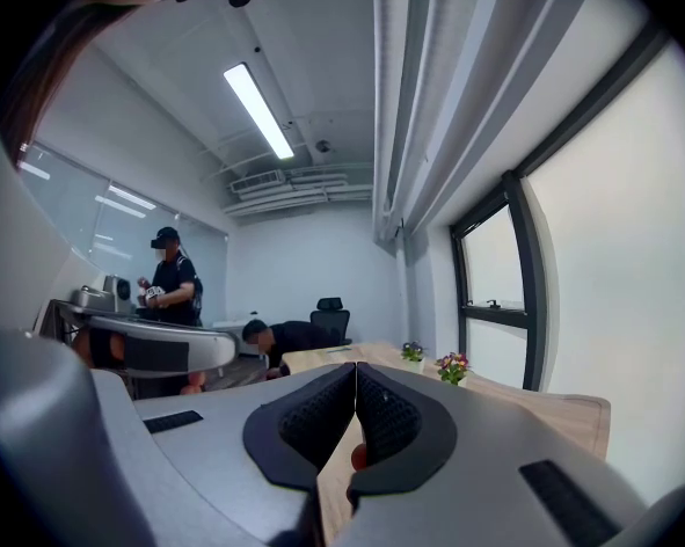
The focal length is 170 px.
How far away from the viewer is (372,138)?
208.6 cm

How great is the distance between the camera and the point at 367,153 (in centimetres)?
238.7

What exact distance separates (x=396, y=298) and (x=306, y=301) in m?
1.46

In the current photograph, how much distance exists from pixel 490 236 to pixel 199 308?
2639 millimetres

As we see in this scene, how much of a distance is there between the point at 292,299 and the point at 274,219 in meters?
1.55

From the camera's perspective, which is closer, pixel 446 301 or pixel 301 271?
pixel 446 301

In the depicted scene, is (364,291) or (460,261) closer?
(460,261)

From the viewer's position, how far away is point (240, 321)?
260.0cm

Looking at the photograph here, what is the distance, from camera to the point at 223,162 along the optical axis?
2463 millimetres

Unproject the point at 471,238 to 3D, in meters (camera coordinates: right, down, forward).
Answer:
(1.152, -0.328, 1.333)

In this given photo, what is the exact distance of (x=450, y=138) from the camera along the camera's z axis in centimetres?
80.4

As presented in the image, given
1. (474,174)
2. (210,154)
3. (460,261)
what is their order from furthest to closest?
(210,154)
(460,261)
(474,174)

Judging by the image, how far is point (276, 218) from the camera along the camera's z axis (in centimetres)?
315.0

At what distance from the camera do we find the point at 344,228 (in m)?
2.91

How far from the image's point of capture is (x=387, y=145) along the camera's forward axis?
886 millimetres

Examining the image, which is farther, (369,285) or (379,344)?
(369,285)

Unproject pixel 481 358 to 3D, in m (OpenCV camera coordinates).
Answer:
(1.206, 0.745, 1.167)

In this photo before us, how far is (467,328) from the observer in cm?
141.2

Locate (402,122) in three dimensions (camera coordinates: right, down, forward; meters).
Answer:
(0.612, -1.621, 1.466)

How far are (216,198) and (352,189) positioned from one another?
2413 mm

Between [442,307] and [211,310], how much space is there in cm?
330.2

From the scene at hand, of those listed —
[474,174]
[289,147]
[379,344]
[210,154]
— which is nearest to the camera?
[474,174]

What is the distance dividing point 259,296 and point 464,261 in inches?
122.31
